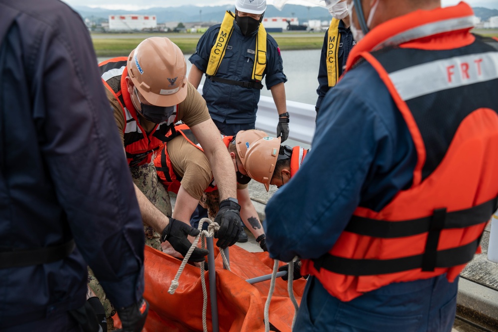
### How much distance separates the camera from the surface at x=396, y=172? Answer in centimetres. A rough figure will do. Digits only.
180

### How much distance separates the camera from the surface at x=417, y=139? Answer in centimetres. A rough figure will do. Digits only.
177

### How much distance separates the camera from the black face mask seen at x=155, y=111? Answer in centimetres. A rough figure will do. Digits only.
281

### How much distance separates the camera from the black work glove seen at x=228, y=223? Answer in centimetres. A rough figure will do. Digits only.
273

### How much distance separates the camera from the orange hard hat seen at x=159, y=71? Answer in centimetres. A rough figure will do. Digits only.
272

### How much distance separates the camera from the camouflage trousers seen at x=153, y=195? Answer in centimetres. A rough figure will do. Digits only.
332

